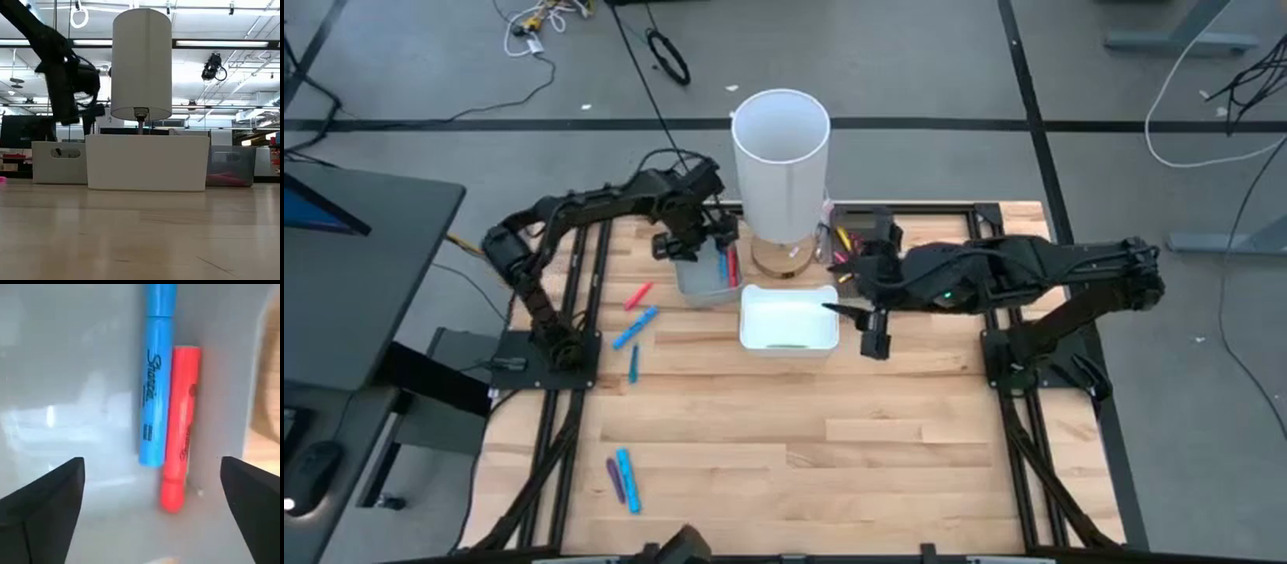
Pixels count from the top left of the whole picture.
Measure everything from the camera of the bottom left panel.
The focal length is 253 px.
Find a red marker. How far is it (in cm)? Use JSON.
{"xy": [181, 420], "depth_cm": 16.0}
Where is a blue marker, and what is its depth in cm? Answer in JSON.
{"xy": [156, 369], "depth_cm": 14.7}
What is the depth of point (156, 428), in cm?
15.8
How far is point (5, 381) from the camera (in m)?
0.142
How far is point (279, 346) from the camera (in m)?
0.147
